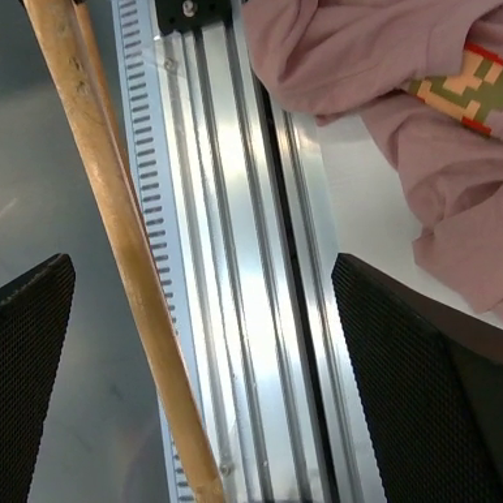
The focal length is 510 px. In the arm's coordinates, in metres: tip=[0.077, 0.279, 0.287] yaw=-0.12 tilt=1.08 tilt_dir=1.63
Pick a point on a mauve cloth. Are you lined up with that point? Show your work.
Mauve cloth: pixel (353, 24)
Spot straight below the gripper: (321, 279)
Offset right in the picture ≈ 0.041 m
Offset up in the picture ≈ 0.178 m
Picture right, in the arm's axes = (cos(yaw), sin(yaw)) = (cos(-0.12), sin(-0.12)) = (0.993, -0.120)
Picture up, in the arm's axes = (-sin(yaw), cos(yaw)) = (0.120, 0.993)
Move = offset right × picture right + offset up × picture up = 0.041 × (0.993, -0.120) + 0.178 × (0.120, 0.993) = (0.062, 0.172) m
Goal = tip + move = (0.077, 0.279) + (0.062, 0.172) = (0.139, 0.451) m
Distance to move = √(0.062² + 0.172²) = 0.183 m
Lined up (within 0.02 m)? 0.183 ≥ 0.02, so no
